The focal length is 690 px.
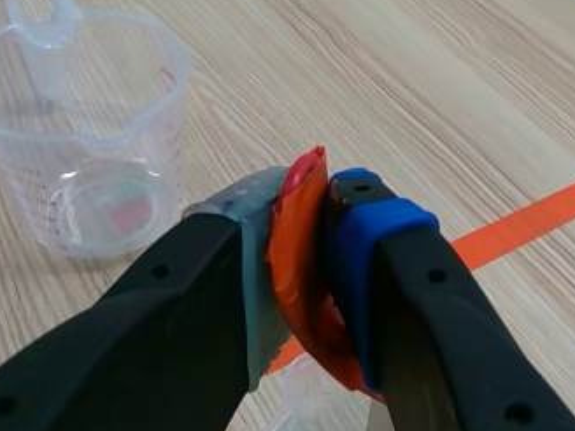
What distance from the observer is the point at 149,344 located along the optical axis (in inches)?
3.21

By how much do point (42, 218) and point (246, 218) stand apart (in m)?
0.22

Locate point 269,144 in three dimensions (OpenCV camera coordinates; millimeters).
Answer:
(-9, -40, 393)

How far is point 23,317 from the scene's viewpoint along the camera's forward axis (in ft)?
1.03

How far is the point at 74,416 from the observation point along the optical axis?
0.225 feet

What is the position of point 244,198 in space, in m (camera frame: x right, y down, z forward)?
(-0.007, -0.003, 0.113)

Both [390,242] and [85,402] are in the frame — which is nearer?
[85,402]

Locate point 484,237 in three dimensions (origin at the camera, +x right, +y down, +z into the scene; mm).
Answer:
(102, 11, 347)

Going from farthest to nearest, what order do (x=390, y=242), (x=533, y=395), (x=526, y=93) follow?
1. (x=526, y=93)
2. (x=390, y=242)
3. (x=533, y=395)

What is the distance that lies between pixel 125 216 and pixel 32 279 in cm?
5.5

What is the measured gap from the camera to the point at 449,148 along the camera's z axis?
393mm

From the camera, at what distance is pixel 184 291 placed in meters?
0.09

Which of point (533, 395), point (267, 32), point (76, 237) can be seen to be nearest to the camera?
point (533, 395)

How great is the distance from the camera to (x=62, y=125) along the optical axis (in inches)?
15.00

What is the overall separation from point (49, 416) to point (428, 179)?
1.076 ft

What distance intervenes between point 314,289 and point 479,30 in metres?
0.41

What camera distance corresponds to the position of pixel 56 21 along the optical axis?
33.3 centimetres

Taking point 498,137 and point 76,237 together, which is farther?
point 498,137

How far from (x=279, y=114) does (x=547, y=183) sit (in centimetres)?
16.1

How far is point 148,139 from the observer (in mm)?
278

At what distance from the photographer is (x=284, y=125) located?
40.4 cm

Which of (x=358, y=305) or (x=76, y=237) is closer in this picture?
(x=358, y=305)

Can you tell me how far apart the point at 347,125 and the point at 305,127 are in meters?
0.03
